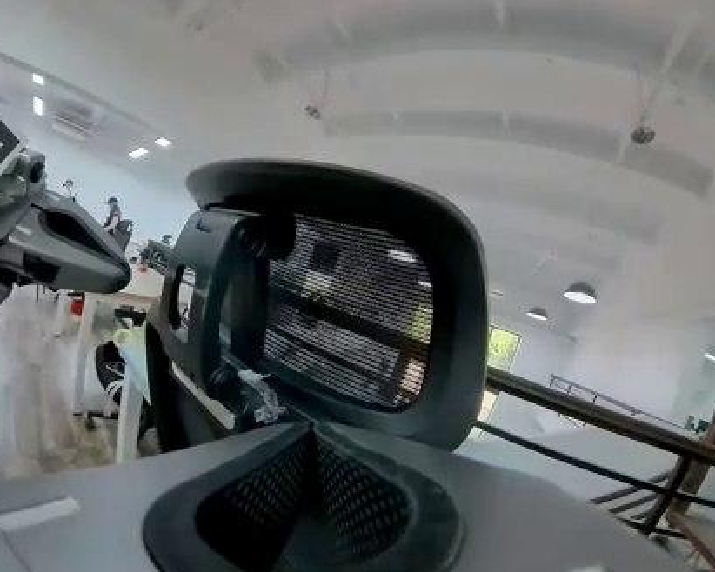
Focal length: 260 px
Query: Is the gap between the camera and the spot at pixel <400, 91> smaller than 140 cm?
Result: No
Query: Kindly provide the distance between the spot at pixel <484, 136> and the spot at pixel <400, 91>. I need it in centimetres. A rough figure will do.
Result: 122 cm
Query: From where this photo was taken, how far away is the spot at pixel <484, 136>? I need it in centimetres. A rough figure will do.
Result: 315 cm
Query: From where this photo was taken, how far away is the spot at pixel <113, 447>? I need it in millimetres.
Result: 831 mm
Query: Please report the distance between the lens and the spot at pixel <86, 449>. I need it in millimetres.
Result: 708 mm
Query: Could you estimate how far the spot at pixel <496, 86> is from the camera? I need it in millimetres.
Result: 2466 mm
